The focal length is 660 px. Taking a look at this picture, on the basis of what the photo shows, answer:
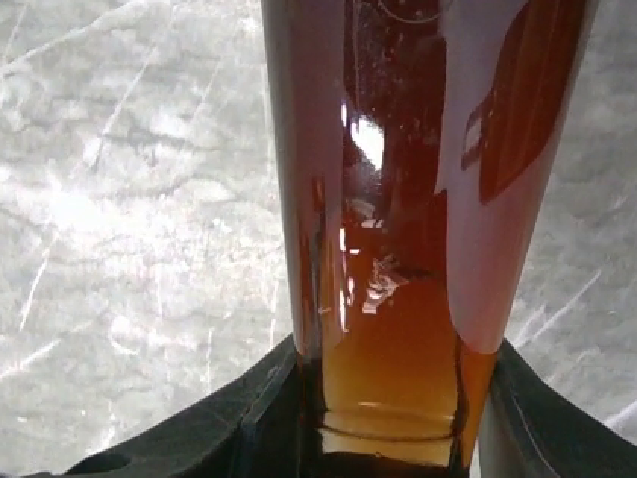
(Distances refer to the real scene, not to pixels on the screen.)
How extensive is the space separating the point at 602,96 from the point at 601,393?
0.101 meters

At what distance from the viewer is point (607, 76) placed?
0.190 meters

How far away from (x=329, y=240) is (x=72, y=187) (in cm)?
16.1

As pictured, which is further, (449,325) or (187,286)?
(187,286)

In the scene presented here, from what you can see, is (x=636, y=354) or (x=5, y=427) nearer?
(x=636, y=354)

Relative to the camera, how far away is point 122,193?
0.240 meters

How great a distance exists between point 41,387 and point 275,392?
0.199 metres

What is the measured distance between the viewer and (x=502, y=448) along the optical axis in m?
0.084

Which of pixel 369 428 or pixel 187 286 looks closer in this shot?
pixel 369 428

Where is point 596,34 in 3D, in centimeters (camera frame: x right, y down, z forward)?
(8.3, -6.1, 18.7)

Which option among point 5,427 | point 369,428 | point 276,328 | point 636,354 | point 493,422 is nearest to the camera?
point 493,422

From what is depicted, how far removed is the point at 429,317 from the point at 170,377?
6.59 inches

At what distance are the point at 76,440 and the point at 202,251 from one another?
3.90 inches

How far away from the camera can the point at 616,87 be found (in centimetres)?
18.9

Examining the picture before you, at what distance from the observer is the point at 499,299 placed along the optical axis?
0.367ft

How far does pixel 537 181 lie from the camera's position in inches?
4.21

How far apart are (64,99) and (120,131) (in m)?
0.021

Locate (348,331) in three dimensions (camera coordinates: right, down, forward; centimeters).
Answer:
(0.5, 1.6, 11.3)

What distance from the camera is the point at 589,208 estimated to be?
20.1 cm

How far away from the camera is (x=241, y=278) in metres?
0.237

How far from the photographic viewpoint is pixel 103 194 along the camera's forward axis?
0.793ft

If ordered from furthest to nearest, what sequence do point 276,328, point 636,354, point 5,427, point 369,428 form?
1. point 5,427
2. point 276,328
3. point 636,354
4. point 369,428

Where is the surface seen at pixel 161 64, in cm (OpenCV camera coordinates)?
(-4.9, -5.6, 22.4)
